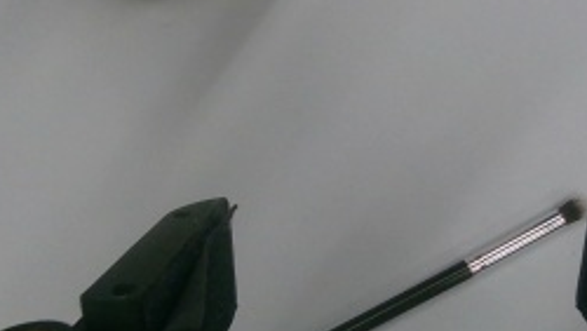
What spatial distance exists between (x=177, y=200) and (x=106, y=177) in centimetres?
3.2

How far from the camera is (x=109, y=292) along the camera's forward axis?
0.070m

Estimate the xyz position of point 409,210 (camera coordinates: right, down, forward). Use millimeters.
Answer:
(46, 18, 198)

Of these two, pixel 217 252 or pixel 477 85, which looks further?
pixel 477 85

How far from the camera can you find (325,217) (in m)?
0.205

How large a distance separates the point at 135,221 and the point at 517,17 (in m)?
0.175

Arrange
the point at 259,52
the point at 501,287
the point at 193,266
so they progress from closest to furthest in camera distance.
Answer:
the point at 193,266 → the point at 501,287 → the point at 259,52

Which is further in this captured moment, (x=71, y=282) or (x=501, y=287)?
(x=71, y=282)

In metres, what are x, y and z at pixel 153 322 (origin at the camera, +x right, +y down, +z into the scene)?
(-0.019, 0.021, 0.070)

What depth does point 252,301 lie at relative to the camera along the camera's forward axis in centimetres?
20.7

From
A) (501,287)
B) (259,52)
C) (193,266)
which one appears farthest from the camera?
(259,52)

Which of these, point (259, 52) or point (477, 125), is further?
point (259, 52)

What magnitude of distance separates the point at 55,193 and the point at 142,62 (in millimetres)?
67

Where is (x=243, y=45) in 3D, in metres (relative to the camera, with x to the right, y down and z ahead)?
(-0.020, -0.048, 0.217)

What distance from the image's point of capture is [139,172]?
0.222m

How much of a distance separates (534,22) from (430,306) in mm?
119

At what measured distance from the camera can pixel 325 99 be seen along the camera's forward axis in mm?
209

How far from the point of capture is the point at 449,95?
19.8 centimetres

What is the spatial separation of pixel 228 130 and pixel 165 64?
39mm

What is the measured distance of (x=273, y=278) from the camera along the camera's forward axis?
206 mm

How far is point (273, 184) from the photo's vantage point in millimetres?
210

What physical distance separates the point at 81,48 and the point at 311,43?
9.8cm

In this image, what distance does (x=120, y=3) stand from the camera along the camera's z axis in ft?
0.754
